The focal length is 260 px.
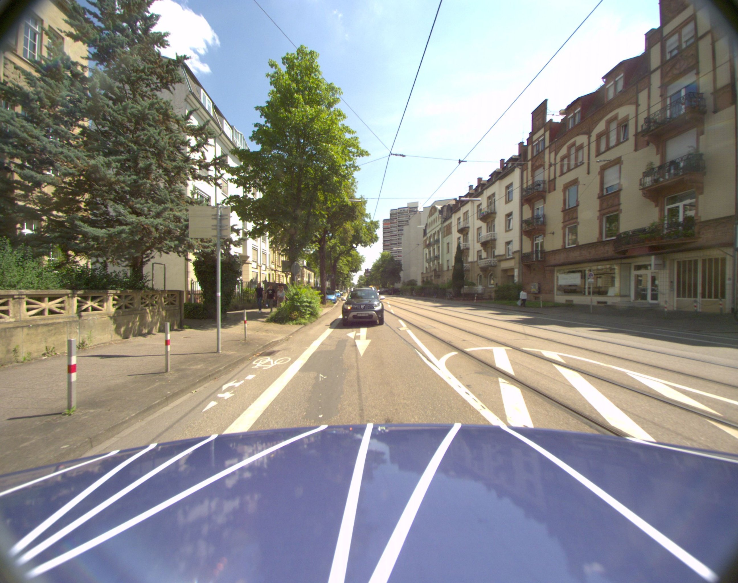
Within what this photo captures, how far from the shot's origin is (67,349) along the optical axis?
5809 mm

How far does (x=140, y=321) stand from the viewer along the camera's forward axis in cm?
784

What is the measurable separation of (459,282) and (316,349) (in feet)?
99.4

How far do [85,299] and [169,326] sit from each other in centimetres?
307

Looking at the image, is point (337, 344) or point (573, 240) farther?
point (573, 240)

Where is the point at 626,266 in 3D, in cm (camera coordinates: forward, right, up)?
(1876, 1856, 205)

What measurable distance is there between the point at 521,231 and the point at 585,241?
8.44 meters

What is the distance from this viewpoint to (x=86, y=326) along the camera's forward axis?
6.25 meters

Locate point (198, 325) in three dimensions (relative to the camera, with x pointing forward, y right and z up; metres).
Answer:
(11.30, -7.50, -1.36)

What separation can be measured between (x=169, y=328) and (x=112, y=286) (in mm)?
2479

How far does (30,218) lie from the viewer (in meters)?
6.43

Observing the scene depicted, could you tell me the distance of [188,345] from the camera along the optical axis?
7530mm

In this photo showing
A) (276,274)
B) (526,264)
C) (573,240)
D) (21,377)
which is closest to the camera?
(21,377)

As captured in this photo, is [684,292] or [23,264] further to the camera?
[684,292]

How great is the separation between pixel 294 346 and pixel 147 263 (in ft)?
24.6

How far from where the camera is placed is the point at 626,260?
18.4 meters

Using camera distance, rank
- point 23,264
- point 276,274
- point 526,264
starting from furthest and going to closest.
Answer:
point 276,274, point 526,264, point 23,264

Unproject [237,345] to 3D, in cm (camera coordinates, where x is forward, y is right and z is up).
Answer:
(762, -392, -150)

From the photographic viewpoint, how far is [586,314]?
16015mm

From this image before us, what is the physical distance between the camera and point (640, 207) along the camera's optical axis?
57.7ft

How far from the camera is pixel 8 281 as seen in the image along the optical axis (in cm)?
524

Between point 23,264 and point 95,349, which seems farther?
point 95,349

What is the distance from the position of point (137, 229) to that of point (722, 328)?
20.8m
